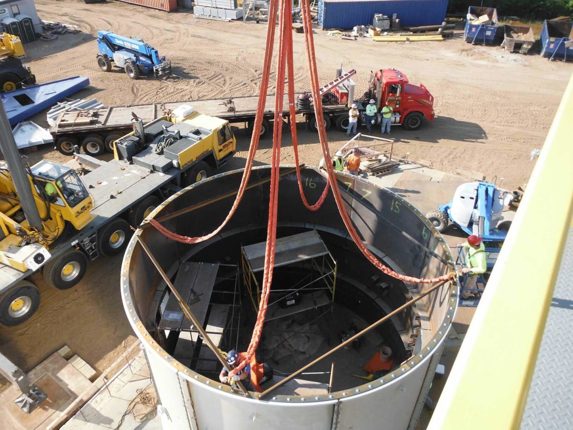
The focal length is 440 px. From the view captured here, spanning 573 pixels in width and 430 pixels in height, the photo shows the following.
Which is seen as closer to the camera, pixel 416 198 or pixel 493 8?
pixel 416 198

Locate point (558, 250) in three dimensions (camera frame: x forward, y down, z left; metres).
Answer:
(3.00, 0.24, -1.86)

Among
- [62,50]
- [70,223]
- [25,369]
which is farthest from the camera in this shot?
[62,50]

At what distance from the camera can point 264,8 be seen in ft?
113

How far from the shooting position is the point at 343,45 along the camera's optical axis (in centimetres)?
2888

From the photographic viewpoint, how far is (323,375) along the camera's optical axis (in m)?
9.84

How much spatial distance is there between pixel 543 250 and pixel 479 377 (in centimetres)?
128

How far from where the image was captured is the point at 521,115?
2094 centimetres

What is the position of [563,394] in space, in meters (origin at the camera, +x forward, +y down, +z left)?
(3.02, 1.23, -1.91)

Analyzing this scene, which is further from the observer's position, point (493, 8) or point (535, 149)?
point (493, 8)

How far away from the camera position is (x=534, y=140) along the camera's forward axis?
19.0 metres

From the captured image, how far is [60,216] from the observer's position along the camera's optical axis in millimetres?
11141

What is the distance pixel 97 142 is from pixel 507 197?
49.1 feet

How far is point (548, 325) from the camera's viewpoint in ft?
11.8

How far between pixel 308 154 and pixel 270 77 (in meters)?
8.04

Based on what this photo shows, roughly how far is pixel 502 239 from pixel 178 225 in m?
8.48

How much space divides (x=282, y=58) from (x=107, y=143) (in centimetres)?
1355

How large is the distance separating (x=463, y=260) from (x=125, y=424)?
884 cm

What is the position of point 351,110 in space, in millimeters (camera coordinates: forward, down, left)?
(18547, -4416, -2744)

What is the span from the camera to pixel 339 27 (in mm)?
31828

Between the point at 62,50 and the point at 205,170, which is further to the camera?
the point at 62,50

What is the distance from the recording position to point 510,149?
60.2 feet

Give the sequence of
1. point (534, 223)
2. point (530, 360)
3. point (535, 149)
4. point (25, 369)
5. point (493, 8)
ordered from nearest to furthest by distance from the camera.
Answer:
point (530, 360), point (534, 223), point (25, 369), point (535, 149), point (493, 8)
